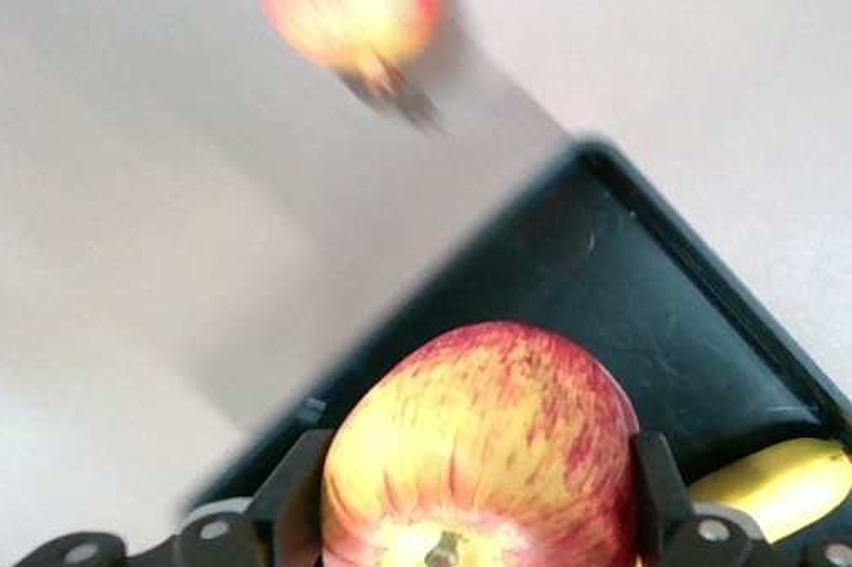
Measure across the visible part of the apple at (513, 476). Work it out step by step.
Actual size ≈ 6.5 cm
Opposite edges: (324, 476), (633, 476)
Apparent size = 633 − 324 = 309 px
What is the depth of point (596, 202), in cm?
33.3
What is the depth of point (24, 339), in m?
0.377
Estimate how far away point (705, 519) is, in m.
0.115
